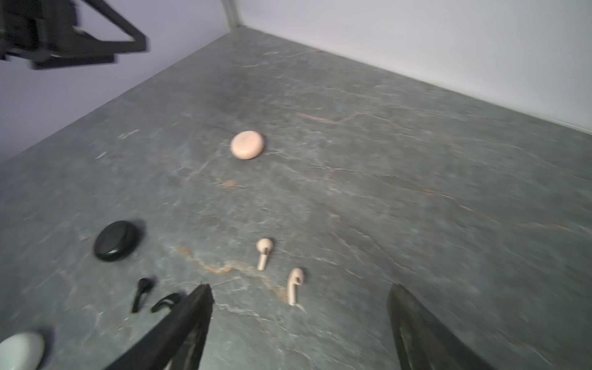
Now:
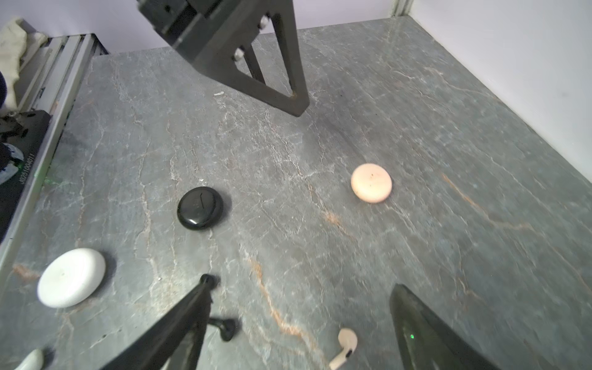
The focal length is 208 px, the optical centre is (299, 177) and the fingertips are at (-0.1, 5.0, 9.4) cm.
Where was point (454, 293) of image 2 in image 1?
[326, 176]
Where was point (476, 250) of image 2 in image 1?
[331, 144]
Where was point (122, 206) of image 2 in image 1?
[40, 288]
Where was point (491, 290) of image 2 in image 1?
[346, 160]
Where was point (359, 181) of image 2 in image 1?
[235, 147]
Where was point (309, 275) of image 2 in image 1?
[226, 229]
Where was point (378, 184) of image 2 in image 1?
[250, 142]
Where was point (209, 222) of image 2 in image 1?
[128, 245]
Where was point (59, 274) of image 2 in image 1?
out of view
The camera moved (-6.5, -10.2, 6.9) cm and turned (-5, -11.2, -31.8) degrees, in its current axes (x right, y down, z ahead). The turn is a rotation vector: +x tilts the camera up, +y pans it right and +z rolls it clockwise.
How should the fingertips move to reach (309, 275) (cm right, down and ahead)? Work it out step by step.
Match in image 1: (226, 229)
Lens distortion: small
With the camera's turn undone = (226, 229) rotated by (5, 11.2, 31.8) degrees = (258, 176)
Shift in y = 176 - 275 = -99 px
Pixels from centre = 176 - 177 = -1 px
Depth = (focal length × move down - pixels from centre × move ahead) / shift = (208 × (-10.2) - (-1) × 6.9) / (-99) = (-2121.6 - (-6.9)) / (-99) = -2114.7 / (-99) = 21.4 cm
Right of the camera ≈ 1.0 cm
Down from the camera ≈ 9.4 cm
From the fingertips = (right, down, depth) - fingertips = (1.0, 9.4, 21.4) - (-0.1, 5.0, 9.4) = (1.1, 4.4, 12.0) cm
Between the fingers? no
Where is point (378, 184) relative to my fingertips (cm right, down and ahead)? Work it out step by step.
Match in image 1: (250, 142)
Lens distortion: small
With the camera's turn undone = (250, 142) rotated by (5, 11.2, 31.8) degrees = (320, 115)
Shift in y = 115 - 184 = -69 px
Pixels from centre = 115 - 177 = -62 px
Depth = (focal length × move down - pixels from centre × move ahead) / shift = (208 × (-10.2) - (-62) × 6.9) / (-69) = (-2121.6 - (-427.8)) / (-69) = -1693.8 / (-69) = 24.5 cm
Right of the camera = (x - centre x) × depth / focal length = (378 - 299) × 24.5 / 208 = 9.3 cm
Down from the camera = (y - centre y) × depth / focal length = (184 - 177) × 24.5 / 208 = 0.8 cm
From the fingertips = (right, down, depth) - fingertips = (9.3, 0.8, 24.5) - (-0.1, 5.0, 9.4) = (9.4, -4.2, 15.1) cm
Between the fingers? no
